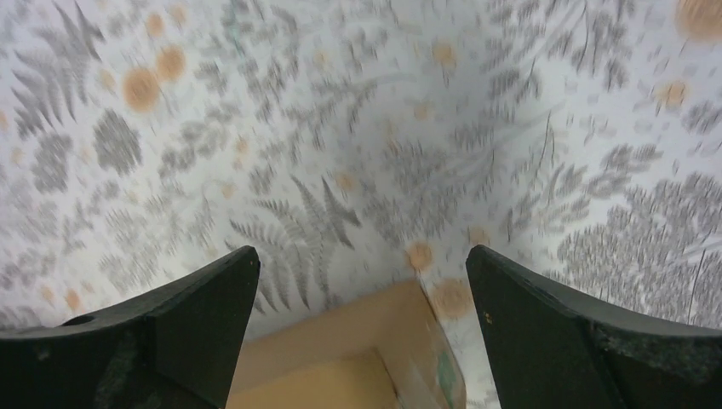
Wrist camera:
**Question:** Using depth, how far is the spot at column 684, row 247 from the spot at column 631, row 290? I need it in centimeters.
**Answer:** 4.1 centimeters

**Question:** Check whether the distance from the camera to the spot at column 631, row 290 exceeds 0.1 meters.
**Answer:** yes

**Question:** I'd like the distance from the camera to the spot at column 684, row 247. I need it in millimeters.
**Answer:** 229 millimeters

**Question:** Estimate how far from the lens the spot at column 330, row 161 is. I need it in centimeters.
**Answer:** 29.0 centimeters

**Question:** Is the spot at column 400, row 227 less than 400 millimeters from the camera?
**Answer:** yes

